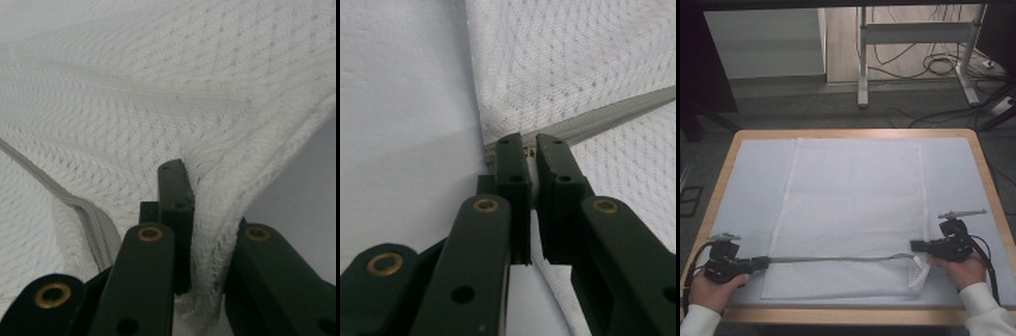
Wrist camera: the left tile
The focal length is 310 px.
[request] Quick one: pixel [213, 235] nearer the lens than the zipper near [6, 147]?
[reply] yes
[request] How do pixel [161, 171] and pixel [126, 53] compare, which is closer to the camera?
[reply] That would be pixel [161, 171].
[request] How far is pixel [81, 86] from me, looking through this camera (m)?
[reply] Roughly 0.197 m from the viewpoint.
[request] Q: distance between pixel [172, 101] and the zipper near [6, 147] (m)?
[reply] It's about 0.134 m.
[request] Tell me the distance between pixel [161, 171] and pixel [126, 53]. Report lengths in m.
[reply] That's roughly 0.113 m.
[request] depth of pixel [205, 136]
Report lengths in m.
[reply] About 0.130 m.
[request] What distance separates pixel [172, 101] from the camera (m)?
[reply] About 0.159 m from the camera.
